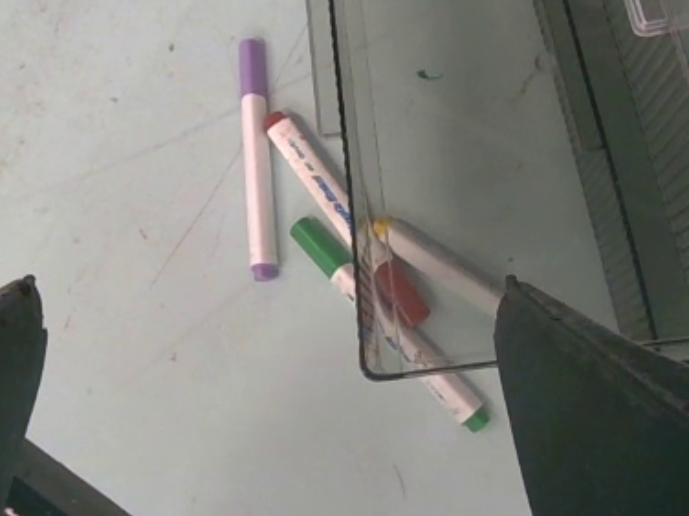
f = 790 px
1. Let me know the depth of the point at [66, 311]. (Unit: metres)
In this image, the depth of the point at [66, 311] is roughly 0.39 m.
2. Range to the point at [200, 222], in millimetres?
From where the picture was taken, the point at [200, 222] is about 386 mm away.
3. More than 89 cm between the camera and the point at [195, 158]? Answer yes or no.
no
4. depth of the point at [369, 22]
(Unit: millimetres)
Looking through the camera, the point at [369, 22] is about 394 mm away.
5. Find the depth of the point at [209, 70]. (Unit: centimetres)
The point at [209, 70] appears at a camera distance of 40 cm.
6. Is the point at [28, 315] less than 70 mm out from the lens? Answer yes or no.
no
